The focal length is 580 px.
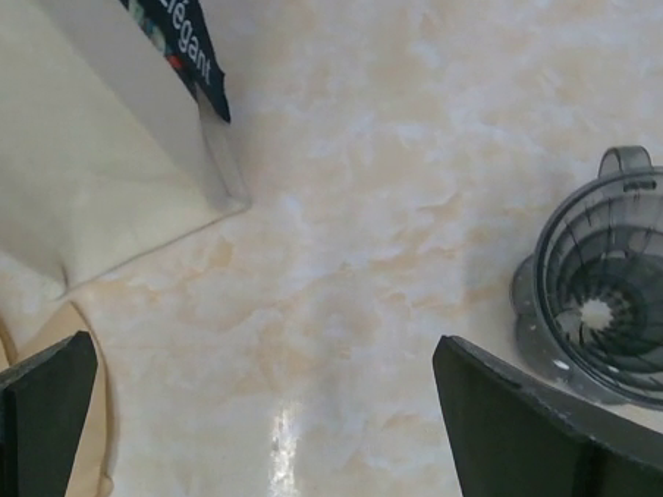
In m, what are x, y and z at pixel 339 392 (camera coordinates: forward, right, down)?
(0.330, 0.004, 0.083)

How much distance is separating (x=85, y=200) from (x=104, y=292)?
6.3 cm

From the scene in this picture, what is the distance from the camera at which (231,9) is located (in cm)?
41.4

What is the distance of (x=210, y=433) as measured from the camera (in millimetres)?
330

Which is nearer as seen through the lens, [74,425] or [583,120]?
[74,425]

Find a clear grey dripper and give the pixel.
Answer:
(631, 289)

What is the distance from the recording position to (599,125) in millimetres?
363

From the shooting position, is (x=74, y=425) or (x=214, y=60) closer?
(x=74, y=425)

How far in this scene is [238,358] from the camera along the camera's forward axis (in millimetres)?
341

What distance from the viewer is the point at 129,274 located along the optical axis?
363 mm

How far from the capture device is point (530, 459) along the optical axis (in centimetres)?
9.9

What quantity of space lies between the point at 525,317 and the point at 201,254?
19.7 cm

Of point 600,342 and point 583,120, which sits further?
point 583,120

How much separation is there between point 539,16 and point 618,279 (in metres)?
0.18

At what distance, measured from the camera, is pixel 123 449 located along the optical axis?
1.085 ft

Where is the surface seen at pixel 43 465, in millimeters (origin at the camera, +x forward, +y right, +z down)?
(109, -58, 44)

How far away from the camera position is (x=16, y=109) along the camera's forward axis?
0.855ft

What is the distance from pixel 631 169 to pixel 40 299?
0.35 meters
